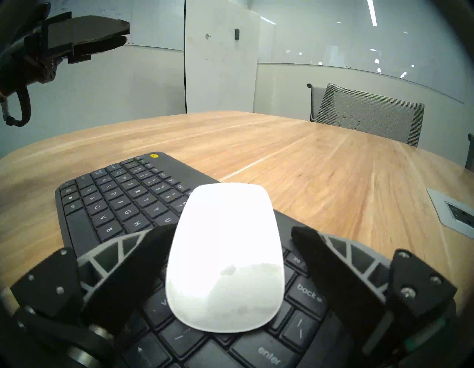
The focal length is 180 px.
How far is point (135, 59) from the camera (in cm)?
153.2
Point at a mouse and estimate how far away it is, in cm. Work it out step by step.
Pixel: (225, 257)
Endpoints: (168, 257), (283, 257)
Apparent size = 283 - 168 = 115 px
Real size ≈ 5.6 cm
Distance from the camera = focal length × real size / apparent size = 180 × 5.6 / 115 = 8.8 cm
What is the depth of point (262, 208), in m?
0.110
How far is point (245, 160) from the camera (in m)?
0.301
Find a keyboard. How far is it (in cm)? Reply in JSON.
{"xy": [115, 202], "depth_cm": 14.5}
